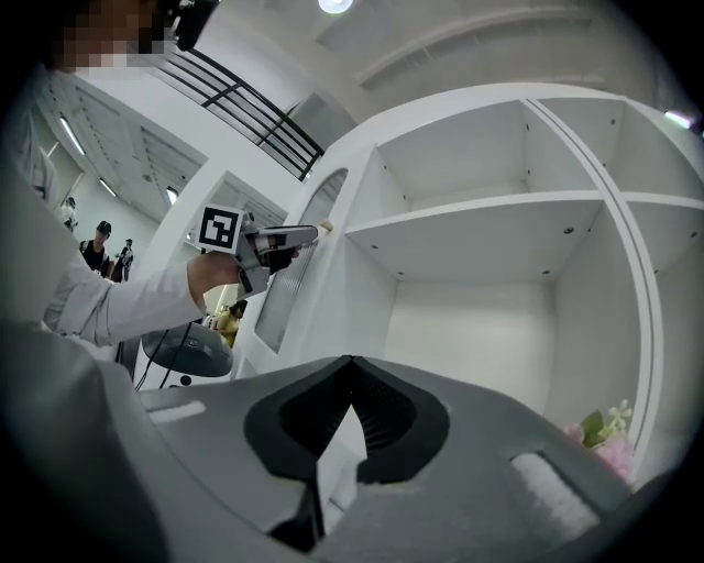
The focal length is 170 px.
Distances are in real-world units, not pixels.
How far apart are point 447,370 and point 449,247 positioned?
0.249m

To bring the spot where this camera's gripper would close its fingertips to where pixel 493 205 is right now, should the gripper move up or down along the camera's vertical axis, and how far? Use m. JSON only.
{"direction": "up", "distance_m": 0.139}

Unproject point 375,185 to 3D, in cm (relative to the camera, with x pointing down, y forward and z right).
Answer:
(-23.5, 39.1, 5.7)

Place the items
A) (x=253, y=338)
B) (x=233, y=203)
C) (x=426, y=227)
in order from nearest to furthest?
1. (x=426, y=227)
2. (x=253, y=338)
3. (x=233, y=203)

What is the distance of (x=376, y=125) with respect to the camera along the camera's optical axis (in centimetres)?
119.8

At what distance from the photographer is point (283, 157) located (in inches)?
68.19

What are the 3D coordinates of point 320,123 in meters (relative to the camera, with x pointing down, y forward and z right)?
(-2.966, 2.498, -0.626)

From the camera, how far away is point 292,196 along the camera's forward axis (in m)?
1.676

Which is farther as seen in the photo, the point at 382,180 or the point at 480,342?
the point at 382,180

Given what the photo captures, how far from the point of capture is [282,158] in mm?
1719

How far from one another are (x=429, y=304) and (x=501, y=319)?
6.40 inches

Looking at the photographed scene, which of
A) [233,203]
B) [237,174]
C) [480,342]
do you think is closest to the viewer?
[480,342]

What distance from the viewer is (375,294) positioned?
0.384 meters

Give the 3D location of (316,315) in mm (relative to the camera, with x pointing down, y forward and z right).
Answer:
(61, 264, -60)

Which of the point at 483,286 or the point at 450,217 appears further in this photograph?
the point at 483,286

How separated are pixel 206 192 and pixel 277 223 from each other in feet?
3.966

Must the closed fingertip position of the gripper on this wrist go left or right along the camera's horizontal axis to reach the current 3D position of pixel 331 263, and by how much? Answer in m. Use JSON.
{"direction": "left", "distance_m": 0.031}

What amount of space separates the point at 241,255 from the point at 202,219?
0.255 feet

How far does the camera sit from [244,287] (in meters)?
0.253

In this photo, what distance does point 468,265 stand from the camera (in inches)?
10.98

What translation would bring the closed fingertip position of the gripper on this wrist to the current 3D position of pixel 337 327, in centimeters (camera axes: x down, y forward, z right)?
(3.8, 19.0, -2.2)

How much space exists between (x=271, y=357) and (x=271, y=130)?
2.547 metres

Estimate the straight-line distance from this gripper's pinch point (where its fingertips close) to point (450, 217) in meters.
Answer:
0.211

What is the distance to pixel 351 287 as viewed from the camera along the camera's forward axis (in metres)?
0.324

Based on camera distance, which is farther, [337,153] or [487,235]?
[337,153]

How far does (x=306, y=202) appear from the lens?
524 millimetres

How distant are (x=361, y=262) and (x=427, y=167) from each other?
1.174 feet
